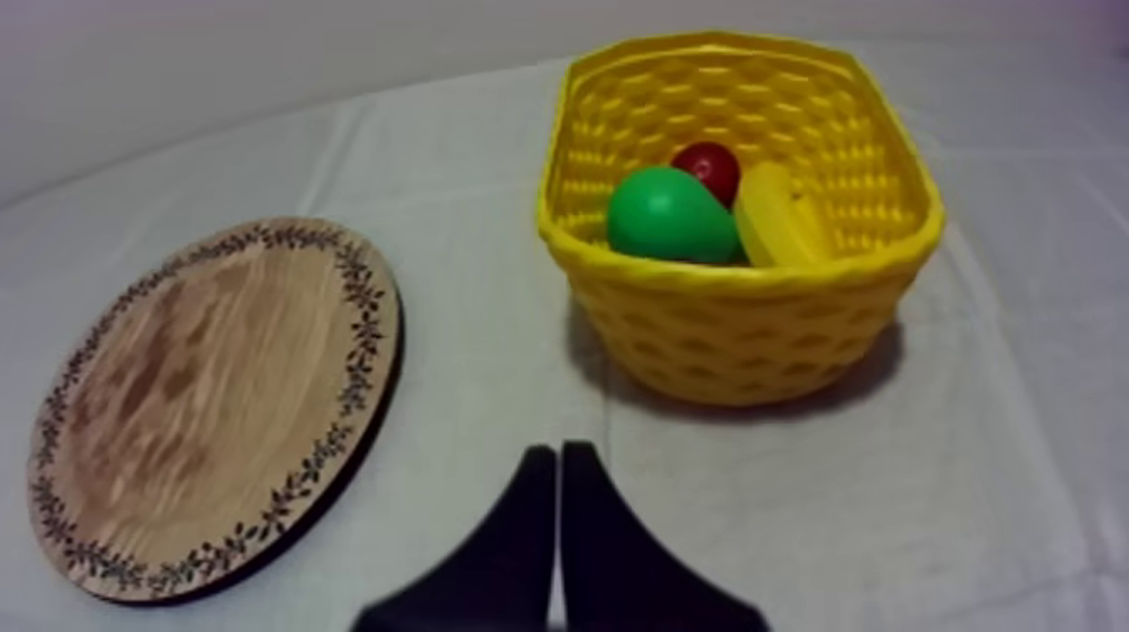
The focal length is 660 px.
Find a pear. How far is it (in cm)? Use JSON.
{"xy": [669, 215], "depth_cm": 33.6}
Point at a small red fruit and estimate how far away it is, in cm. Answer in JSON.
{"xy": [711, 167], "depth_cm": 38.4}
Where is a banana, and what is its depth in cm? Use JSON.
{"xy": [775, 215], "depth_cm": 37.4}
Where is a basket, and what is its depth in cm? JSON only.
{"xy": [738, 345], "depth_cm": 26.3}
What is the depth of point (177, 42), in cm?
54.8
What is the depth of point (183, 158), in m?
0.585
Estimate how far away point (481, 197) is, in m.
0.453
